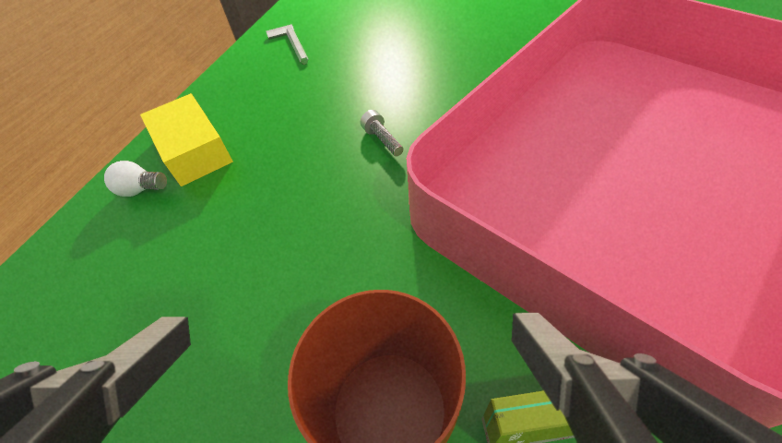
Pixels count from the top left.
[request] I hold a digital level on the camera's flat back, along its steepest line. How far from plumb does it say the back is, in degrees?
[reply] around 53°
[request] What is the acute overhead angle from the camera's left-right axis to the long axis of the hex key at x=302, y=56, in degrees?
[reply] around 68°
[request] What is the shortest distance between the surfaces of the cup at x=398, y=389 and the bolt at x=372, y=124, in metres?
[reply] around 0.153 meters
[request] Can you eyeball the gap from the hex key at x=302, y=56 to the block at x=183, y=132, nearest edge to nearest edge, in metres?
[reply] around 0.113 meters
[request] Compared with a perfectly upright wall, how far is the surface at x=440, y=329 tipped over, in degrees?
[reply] around 1°
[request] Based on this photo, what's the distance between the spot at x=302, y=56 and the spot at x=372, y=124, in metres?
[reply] around 0.142 meters
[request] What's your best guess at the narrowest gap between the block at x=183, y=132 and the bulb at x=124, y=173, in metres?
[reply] around 0.005 meters
